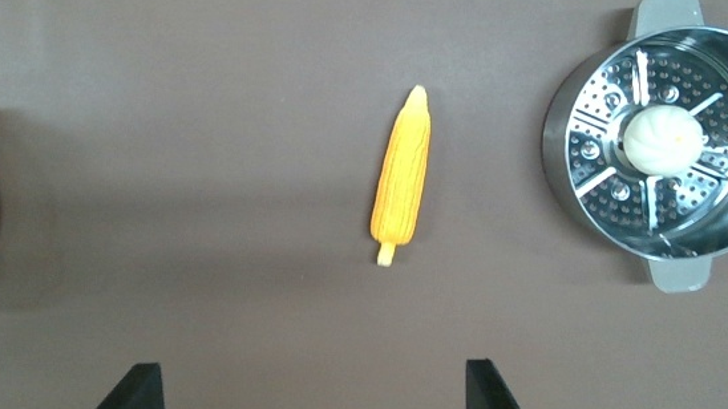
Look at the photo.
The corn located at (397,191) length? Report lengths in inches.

8.4 inches.

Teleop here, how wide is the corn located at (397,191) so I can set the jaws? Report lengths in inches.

1.8 inches.

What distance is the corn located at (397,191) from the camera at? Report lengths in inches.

22.8 inches.

